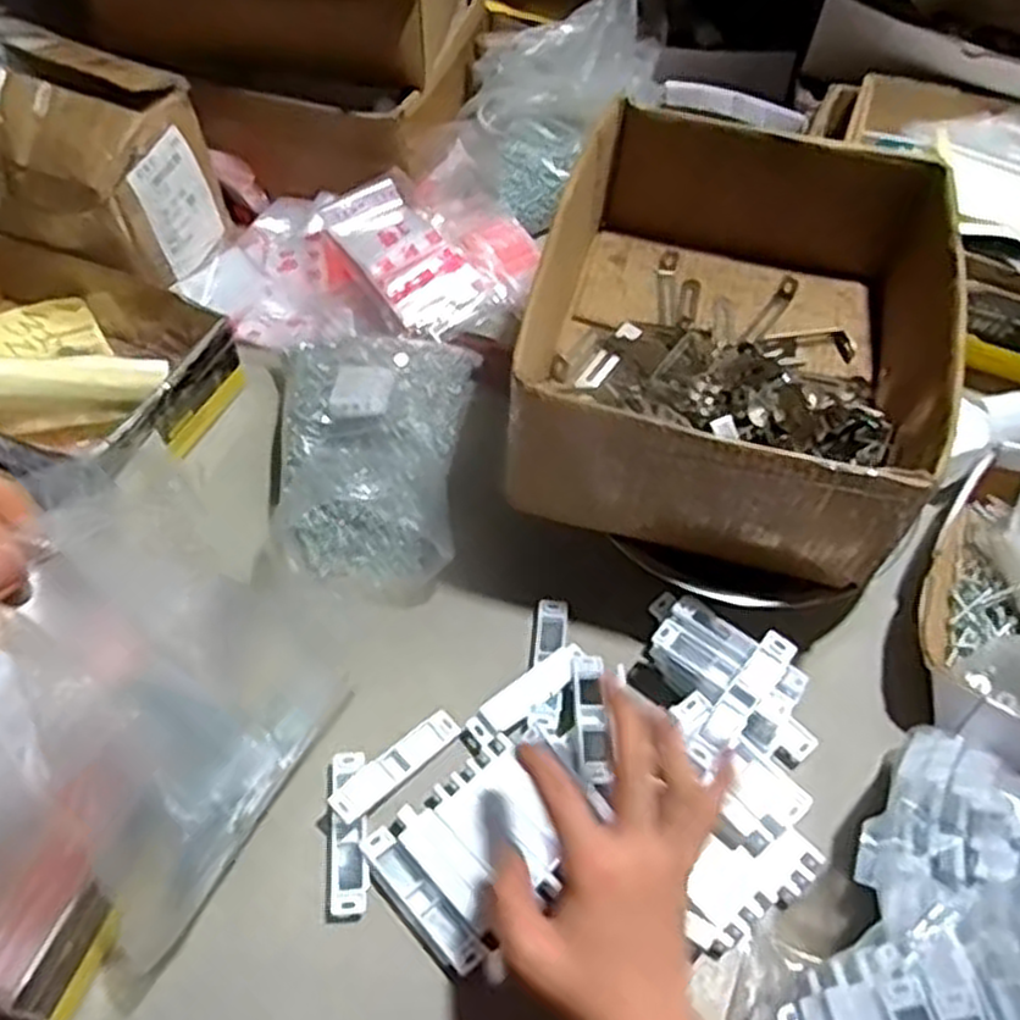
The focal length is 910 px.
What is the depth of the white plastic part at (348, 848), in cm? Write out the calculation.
Opposite edges: (351, 751), (348, 921)
True size ≈ 10.2 cm
Size in pixels = √((351 - 348)² + (921 - 751)²) = 170 px
Depth = focal length × true size / size in pixels = 910 × 10.2 / 170 = 54.6 cm
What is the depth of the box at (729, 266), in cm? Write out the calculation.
Opposite edges: (530, 287), (961, 396)
True size ≈ 30.4 cm
Size in pixels = √((961 - 530)² + (396 - 287)²) = 445 px
Depth = focal length × true size / size in pixels = 910 × 30.4 / 445 = 62.2 cm
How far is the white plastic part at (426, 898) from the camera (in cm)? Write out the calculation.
Opposite edges: (364, 838), (477, 969)
True size ≈ 10.0 cm
Size in pixels = √((477 - 364)² + (969 - 838)²) = 173 px
Depth = focal length × true size / size in pixels = 910 × 10.0 / 173 = 52.6 cm
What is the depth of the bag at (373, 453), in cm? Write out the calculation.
Opposite edges: (377, 336), (379, 599)
True size ≈ 19.8 cm
Size in pixels = √((379 - 377)² + (599 - 336)²) = 263 px
Depth = focal length × true size / size in pixels = 910 × 19.8 / 263 = 68.5 cm
